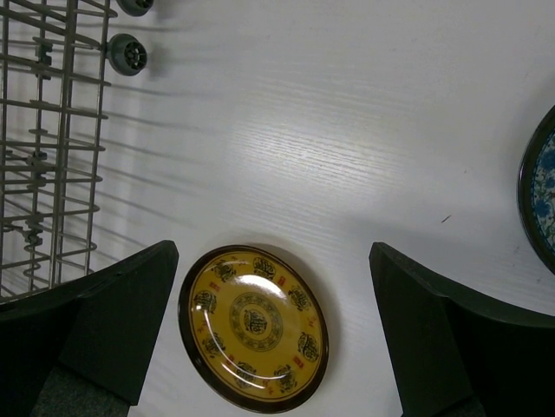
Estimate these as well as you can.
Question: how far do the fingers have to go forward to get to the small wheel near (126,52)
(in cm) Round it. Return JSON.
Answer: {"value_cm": 21}

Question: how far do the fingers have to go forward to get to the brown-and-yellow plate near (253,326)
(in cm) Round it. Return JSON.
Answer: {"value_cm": 3}

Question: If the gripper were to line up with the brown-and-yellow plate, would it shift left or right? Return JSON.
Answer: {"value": "left"}

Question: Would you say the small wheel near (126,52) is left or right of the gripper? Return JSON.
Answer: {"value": "left"}

